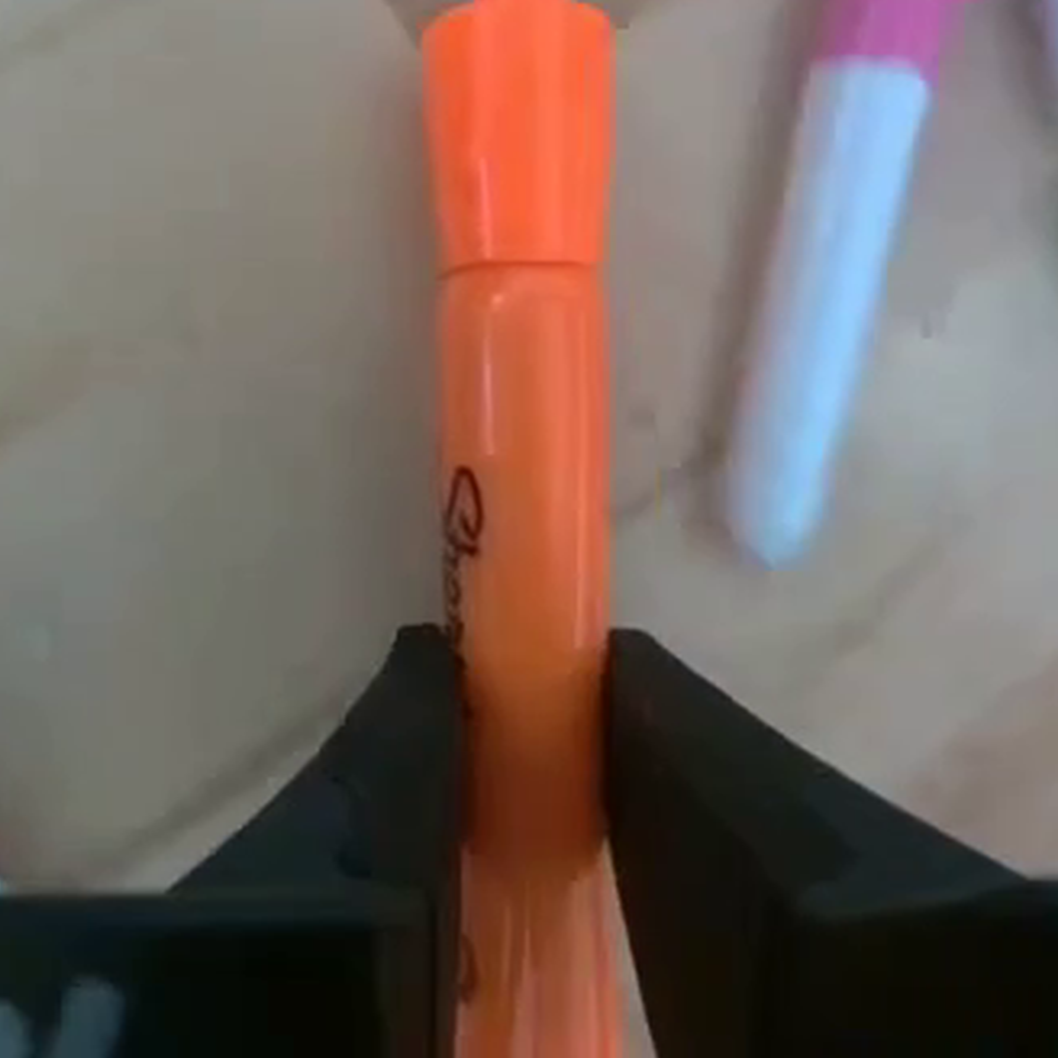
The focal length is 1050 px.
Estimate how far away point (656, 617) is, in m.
0.11
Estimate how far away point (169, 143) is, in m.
0.10
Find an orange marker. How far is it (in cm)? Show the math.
Location: (520, 46)
Edge pixels: (443, 512), (604, 510)
Size in the image = √((604 - 443)² + (512 - 510)²) = 161 px
True size ≈ 1.5 cm
Distance = focal length × true size / size in the image = 1050 × 1.5 / 161 = 9.8 cm
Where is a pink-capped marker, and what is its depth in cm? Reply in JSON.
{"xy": [878, 14], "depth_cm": 10.5}
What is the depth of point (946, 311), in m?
0.12
